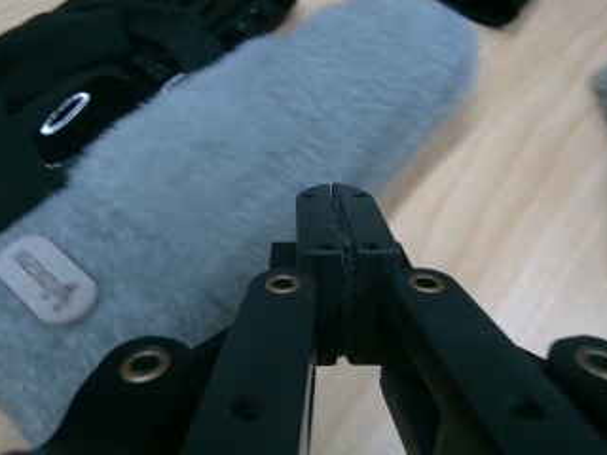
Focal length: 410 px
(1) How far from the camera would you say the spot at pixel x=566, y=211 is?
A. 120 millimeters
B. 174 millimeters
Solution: B.
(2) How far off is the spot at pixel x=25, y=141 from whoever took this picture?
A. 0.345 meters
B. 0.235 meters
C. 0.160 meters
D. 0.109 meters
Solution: C.
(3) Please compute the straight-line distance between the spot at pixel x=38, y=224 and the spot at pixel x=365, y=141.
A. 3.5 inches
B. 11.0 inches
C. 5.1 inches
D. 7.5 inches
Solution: C.
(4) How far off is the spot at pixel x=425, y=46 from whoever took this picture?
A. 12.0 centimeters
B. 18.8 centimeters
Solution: B.
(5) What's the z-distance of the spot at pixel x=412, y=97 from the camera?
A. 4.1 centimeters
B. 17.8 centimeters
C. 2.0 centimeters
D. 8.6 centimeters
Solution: B.
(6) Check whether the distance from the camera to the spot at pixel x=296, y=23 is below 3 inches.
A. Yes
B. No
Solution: B.
